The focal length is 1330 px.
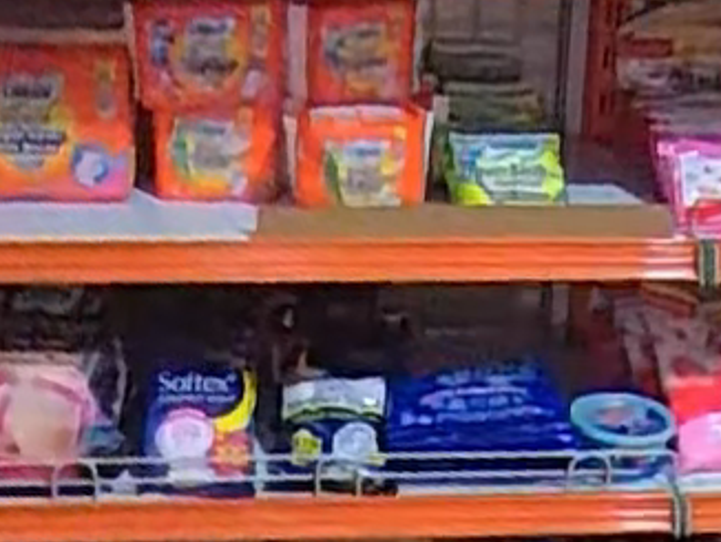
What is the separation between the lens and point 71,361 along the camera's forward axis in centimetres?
120.2

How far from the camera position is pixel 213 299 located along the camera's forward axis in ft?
4.131

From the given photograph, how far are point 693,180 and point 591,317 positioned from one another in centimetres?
32.4

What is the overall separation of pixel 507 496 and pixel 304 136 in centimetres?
40.4

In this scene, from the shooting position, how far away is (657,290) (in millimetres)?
1413

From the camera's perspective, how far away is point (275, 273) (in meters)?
1.125

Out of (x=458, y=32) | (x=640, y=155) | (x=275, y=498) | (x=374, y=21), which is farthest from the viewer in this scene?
(x=640, y=155)

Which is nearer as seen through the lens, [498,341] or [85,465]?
[85,465]

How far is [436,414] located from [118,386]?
0.308 metres

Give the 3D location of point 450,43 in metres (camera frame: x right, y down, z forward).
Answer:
(0.098, -0.249, 1.449)

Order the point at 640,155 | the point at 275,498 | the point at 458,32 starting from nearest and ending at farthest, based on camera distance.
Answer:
the point at 275,498 → the point at 458,32 → the point at 640,155

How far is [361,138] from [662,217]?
0.270 metres

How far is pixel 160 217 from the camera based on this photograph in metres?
1.207

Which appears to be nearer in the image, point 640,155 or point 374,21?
point 374,21

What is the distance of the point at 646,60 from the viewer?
1.427 metres

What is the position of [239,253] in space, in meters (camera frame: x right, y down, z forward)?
(-0.102, -0.015, 1.123)

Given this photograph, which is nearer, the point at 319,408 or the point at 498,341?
the point at 319,408

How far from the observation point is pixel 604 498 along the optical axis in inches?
49.98

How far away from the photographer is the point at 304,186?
1.168m

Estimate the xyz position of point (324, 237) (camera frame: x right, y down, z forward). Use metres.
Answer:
(-0.031, -0.028, 1.114)

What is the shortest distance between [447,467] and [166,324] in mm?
299

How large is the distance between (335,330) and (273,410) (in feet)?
0.461

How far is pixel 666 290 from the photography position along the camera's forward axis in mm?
1405
